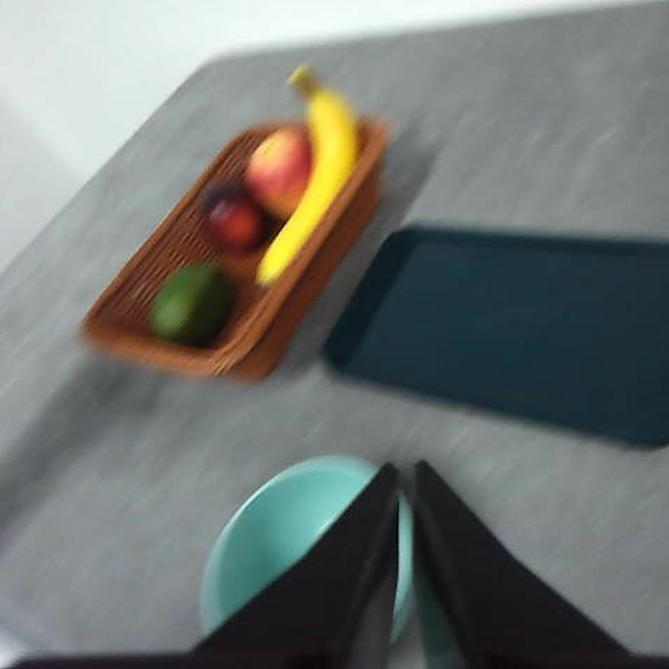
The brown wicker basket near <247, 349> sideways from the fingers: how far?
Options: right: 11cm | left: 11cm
left: 11cm
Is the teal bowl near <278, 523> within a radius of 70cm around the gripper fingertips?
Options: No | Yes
Yes
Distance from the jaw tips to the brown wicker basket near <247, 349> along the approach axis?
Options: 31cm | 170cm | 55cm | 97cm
31cm
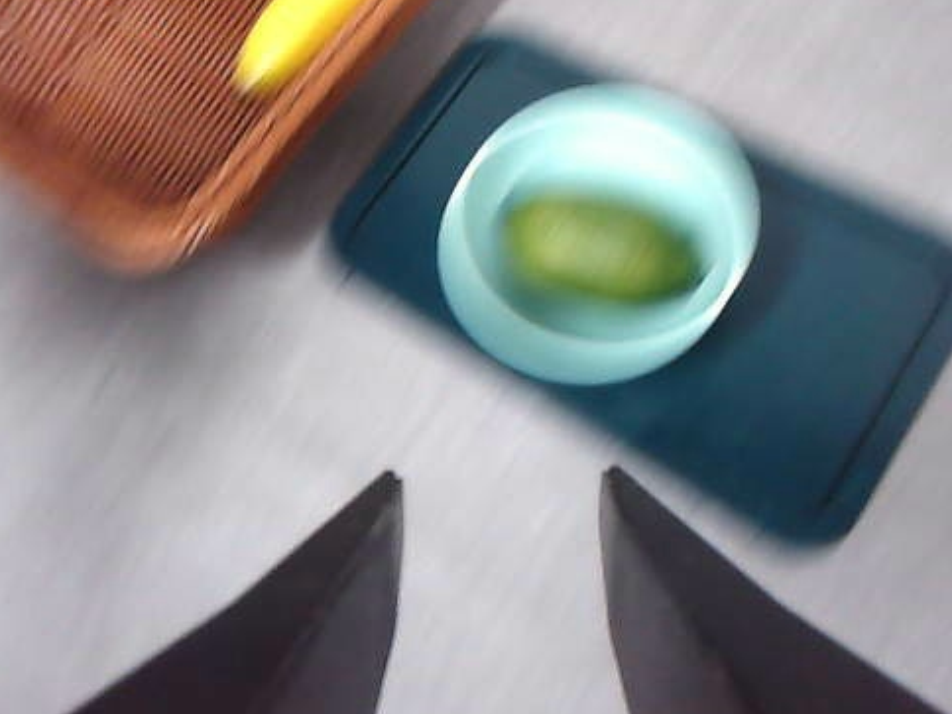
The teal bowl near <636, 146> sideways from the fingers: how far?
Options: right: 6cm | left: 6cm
right: 6cm
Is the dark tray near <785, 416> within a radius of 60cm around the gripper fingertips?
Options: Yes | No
Yes
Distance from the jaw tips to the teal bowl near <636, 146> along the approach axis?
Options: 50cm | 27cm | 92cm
27cm
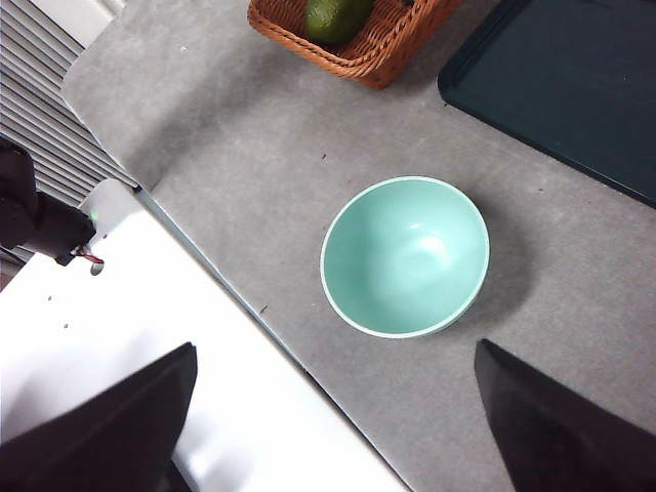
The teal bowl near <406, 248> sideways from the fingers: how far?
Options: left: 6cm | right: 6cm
right: 6cm
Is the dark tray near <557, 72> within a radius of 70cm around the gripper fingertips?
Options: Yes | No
Yes
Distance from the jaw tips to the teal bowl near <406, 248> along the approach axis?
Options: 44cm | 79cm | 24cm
24cm
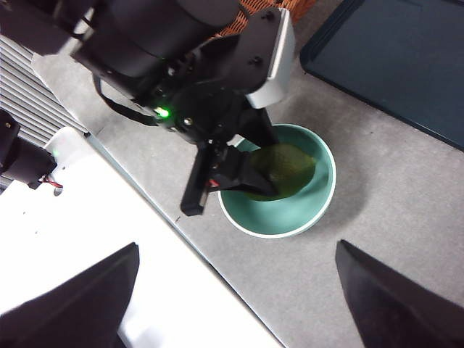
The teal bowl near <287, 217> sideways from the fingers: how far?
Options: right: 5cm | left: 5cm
right: 5cm
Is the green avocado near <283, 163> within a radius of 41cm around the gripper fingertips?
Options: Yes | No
Yes
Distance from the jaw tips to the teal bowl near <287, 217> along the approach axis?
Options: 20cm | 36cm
20cm
